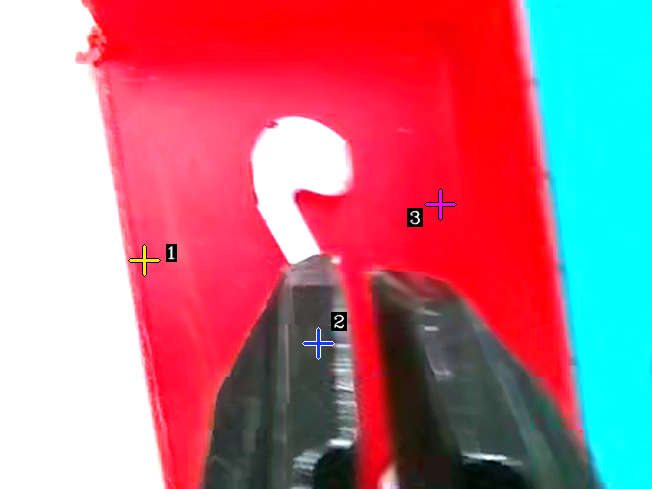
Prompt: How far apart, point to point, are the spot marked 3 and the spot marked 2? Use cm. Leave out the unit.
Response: 7.0

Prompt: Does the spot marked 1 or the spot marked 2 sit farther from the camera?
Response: spot marked 1

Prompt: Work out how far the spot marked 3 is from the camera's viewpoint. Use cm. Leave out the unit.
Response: 13.7

